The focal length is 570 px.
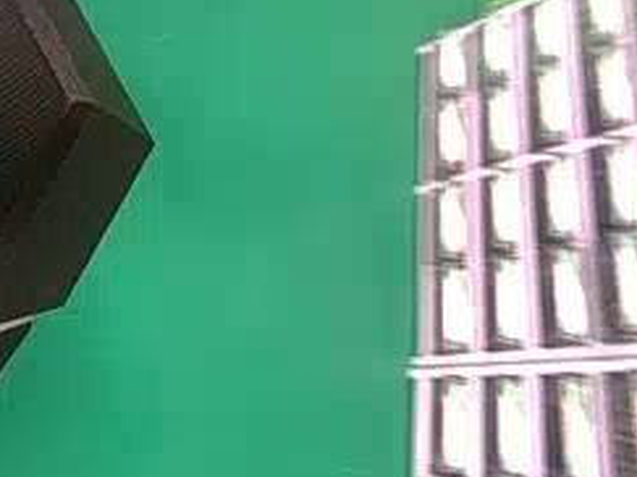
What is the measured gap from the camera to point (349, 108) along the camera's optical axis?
475mm

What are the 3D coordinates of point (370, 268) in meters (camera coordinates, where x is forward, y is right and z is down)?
(0.458, 0.040, 0.024)

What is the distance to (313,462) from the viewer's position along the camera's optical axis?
0.36m

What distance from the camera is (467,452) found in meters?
0.42

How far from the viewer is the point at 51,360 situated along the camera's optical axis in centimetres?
24.0

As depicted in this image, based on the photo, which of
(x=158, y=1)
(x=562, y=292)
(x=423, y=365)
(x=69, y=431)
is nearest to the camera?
(x=69, y=431)

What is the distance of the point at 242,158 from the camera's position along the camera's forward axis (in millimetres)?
364

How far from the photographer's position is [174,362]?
0.29m

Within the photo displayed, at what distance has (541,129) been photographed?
48.2 cm

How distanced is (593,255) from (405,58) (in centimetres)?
26.4

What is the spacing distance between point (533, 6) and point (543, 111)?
11.0cm

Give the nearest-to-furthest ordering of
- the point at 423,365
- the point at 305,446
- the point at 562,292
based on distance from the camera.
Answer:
the point at 305,446 → the point at 562,292 → the point at 423,365

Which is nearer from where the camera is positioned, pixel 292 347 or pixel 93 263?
pixel 93 263

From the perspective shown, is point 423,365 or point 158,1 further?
point 423,365

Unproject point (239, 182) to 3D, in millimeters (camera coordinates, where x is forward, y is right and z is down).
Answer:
(359, -51, -36)

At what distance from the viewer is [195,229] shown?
1.058ft

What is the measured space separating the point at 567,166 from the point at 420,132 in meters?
0.15

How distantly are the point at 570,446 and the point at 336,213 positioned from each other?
0.734 ft

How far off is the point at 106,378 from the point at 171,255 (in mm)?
77

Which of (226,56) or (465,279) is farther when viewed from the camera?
(465,279)

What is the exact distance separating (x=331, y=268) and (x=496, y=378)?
14.7 centimetres

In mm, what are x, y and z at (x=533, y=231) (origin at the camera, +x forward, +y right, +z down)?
(455, 164, -4)

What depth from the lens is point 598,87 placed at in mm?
463
